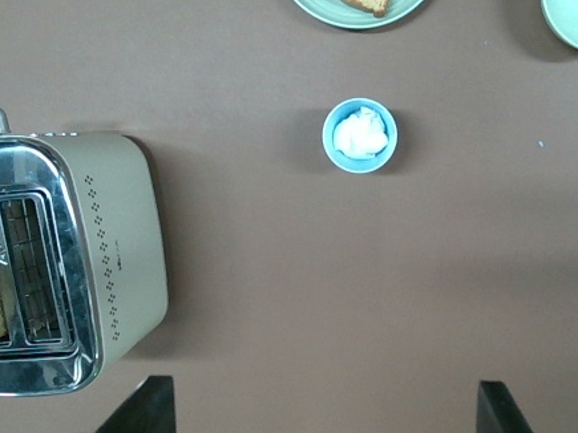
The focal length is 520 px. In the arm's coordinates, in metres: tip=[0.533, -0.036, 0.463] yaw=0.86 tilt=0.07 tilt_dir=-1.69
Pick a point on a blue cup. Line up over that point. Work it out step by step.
Blue cup: pixel (360, 136)
Spot straight below the gripper: (373, 216)
Error right in the image ≈ -0.011 m
Error up in the image ≈ 0.096 m
Image right, in the arm's axes = (cos(yaw), sin(yaw)) = (cos(0.86), sin(0.86)) = (0.652, 0.758)
Image up, in the arm's axes = (-sin(yaw), cos(yaw)) = (-0.758, 0.652)
Move = error right * image right + error up * image up = -0.011 * (0.652, 0.758) + 0.096 * (-0.758, 0.652) = (-0.080, 0.054) m
New position = tip + move = (0.533, -0.036) + (-0.080, 0.054) = (0.453, 0.018) m
Length of the move = sqrt((-0.080)^2 + 0.054^2) = 0.097 m
Already lined up (within 0.02 m)? 0.097 >= 0.02, so no
